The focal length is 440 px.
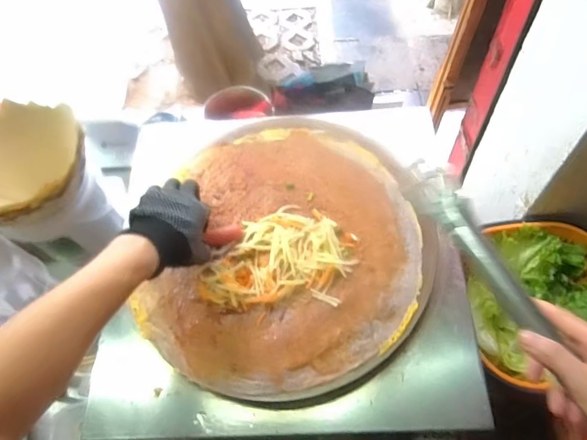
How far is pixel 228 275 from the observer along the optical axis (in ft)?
1.807

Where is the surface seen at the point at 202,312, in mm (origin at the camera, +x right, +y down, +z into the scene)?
(-109, 112, 540)

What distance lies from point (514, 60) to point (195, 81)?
76.09 inches

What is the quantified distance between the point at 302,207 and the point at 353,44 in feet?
7.524

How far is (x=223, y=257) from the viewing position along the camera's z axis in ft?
1.865

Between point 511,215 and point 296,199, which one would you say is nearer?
point 296,199

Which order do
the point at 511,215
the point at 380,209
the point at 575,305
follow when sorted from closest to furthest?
the point at 380,209 < the point at 575,305 < the point at 511,215

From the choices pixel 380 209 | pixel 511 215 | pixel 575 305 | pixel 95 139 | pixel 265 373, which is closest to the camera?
pixel 265 373

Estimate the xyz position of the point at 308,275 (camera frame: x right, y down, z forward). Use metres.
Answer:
(0.019, 0.067, 0.542)

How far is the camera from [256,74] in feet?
8.041

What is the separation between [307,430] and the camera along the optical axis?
497 millimetres

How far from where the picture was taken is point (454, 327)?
531mm

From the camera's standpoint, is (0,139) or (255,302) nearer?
(255,302)

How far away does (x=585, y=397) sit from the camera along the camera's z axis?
1.063 feet

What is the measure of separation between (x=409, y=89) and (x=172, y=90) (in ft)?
4.449

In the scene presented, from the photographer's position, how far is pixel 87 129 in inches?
35.14

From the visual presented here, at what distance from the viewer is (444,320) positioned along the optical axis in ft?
1.761

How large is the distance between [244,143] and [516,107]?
437 mm

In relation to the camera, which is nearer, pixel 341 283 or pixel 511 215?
pixel 341 283

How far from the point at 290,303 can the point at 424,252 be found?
179mm

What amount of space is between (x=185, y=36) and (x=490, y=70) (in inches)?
68.44

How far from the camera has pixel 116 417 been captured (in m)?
0.523

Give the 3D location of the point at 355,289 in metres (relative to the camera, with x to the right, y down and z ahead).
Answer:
(0.075, 0.083, 0.529)
